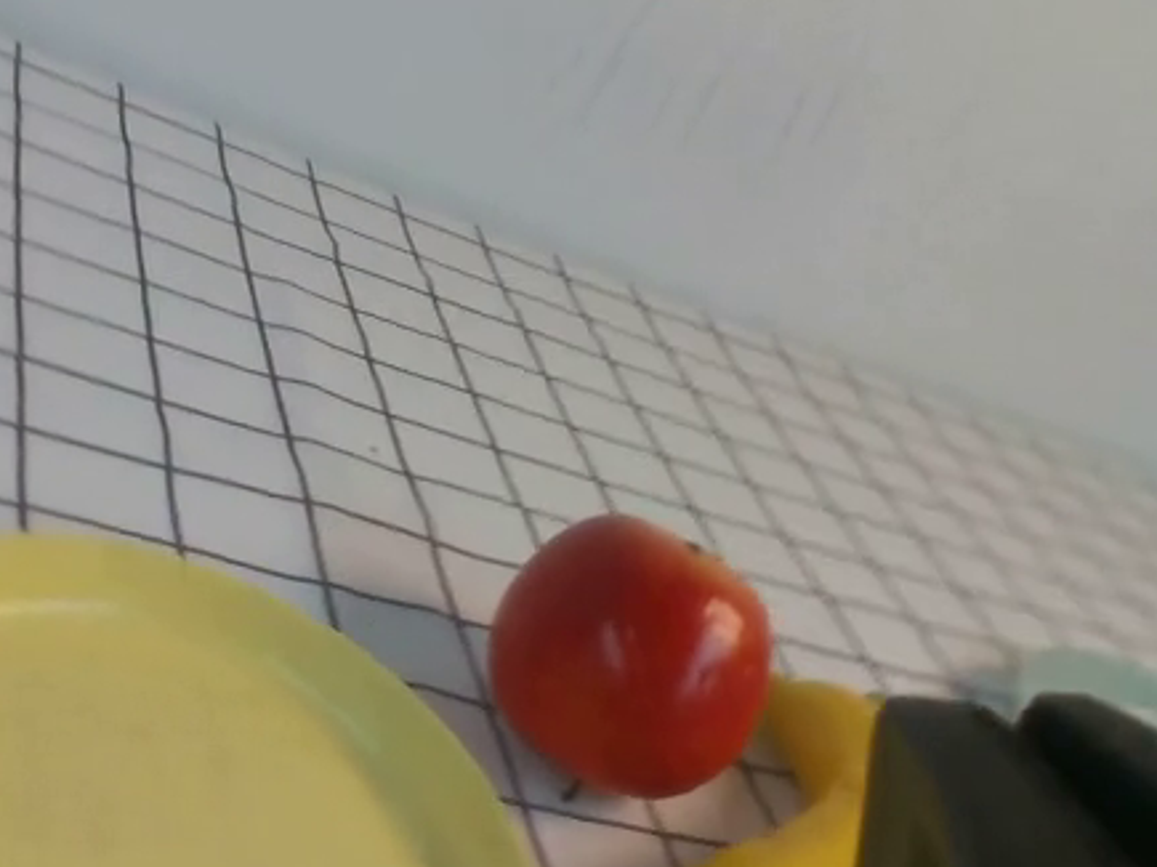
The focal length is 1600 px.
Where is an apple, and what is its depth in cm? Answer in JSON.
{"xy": [629, 642], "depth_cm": 41.9}
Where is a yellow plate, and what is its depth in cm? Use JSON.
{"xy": [105, 825], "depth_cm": 36.0}
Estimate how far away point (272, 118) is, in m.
0.724
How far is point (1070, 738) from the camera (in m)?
0.103
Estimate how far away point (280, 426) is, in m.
0.518
